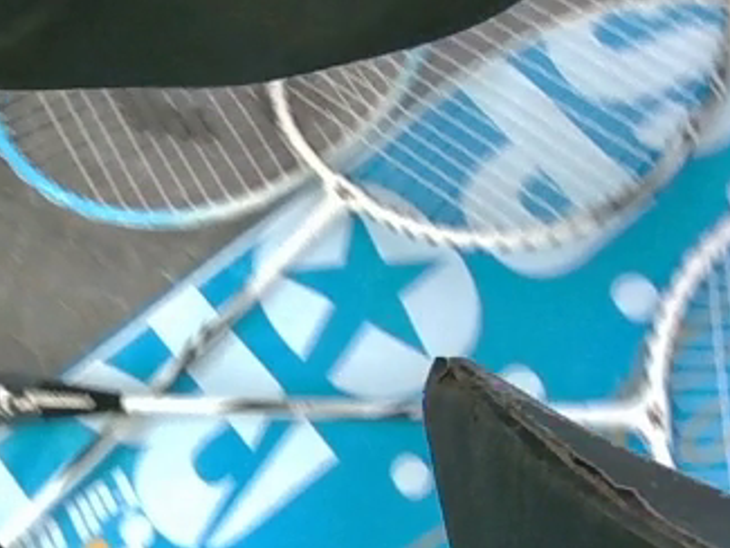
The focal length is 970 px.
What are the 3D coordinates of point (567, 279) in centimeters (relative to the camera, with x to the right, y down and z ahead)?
(8.7, 0.2, 45.7)

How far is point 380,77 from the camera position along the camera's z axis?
19.55 inches

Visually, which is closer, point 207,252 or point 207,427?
point 207,427

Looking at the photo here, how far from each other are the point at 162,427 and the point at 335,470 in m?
0.08

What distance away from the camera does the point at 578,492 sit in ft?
0.32

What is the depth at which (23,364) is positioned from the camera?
1.421ft

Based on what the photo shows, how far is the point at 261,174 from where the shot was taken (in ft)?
1.53

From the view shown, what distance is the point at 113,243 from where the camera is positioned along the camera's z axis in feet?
1.51

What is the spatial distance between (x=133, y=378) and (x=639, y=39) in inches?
11.50

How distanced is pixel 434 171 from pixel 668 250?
4.24 inches

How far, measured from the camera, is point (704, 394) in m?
0.42

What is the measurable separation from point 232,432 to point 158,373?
0.04 metres

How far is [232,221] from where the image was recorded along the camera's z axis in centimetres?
46.7

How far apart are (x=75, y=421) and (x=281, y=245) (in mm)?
122

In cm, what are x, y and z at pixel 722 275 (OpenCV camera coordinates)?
(14.5, 0.0, 43.7)

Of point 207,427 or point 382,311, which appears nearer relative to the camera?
point 207,427

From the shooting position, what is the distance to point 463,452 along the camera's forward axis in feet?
0.44

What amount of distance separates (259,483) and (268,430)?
23 millimetres

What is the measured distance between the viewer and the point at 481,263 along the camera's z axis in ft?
1.50

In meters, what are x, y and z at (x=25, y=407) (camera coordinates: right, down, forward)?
(-0.141, 0.056, 0.388)

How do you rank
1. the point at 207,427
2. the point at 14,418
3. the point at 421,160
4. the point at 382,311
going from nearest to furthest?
the point at 14,418 → the point at 207,427 → the point at 382,311 → the point at 421,160

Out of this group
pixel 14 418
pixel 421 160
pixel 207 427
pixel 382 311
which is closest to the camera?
pixel 14 418
